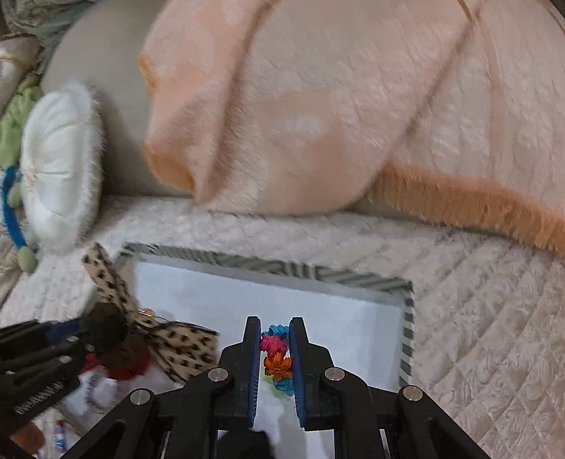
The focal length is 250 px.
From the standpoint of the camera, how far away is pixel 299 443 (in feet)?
0.433

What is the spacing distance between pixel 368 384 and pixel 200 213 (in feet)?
1.051

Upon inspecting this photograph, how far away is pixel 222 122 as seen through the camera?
0.271m

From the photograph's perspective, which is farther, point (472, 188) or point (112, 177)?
point (112, 177)

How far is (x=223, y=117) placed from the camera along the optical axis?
10.57 inches

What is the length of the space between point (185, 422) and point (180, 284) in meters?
0.230

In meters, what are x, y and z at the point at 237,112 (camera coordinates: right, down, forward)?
(-0.050, -0.139, 0.272)

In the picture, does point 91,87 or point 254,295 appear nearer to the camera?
point 254,295

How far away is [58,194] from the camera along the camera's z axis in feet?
1.068

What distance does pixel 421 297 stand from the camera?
201 mm

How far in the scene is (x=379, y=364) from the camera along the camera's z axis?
166mm

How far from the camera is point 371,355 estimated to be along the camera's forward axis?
0.173m

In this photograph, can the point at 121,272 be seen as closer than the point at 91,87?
Yes

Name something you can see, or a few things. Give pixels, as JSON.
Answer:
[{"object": "multicoloured braided elastic band", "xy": [278, 360]}]

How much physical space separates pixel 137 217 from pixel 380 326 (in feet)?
1.420

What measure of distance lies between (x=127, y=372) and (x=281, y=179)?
10.06 inches

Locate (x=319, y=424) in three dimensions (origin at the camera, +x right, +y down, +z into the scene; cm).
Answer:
(1.2, 5.8, 6.0)

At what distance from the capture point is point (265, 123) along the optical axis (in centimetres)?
26.3
